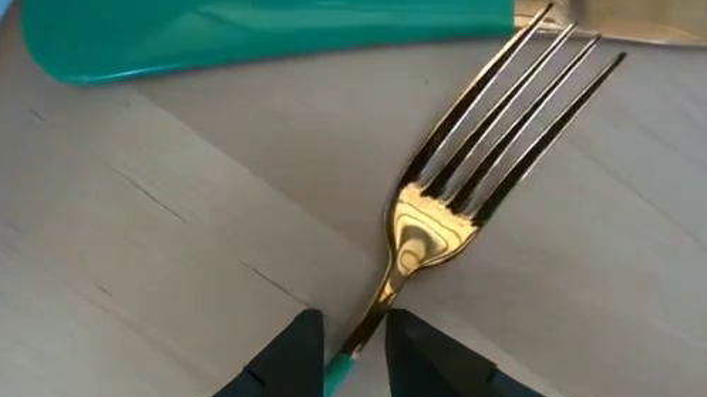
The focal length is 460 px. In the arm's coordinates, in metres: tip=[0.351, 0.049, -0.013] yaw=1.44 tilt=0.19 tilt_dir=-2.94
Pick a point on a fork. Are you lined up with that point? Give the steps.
Fork: at (488, 152)
Spot straight below the gripper: (361, 331)
Gap right in the picture: about 0.026 m
Gap up in the picture: about 0.041 m
Picture right, in the arm's axes = (cos(yaw), sin(yaw)) = (cos(1.44), sin(1.44)) = (0.130, 0.991)
Picture up, in the arm's axes = (-sin(yaw), cos(yaw)) = (-0.991, 0.130)
Move = gap right * picture right + gap up * picture up = 0.026 * (0.130, 0.991) + 0.041 * (-0.991, 0.130) = (-0.037, 0.031) m
Target = tip + move = (0.351, 0.049) + (-0.037, 0.031) = (0.314, 0.080) m
Distance to move = sqrt((-0.037)^2 + 0.031^2) = 0.048 m
Lined up (within 0.02 m)? 0.048 >= 0.02, so no
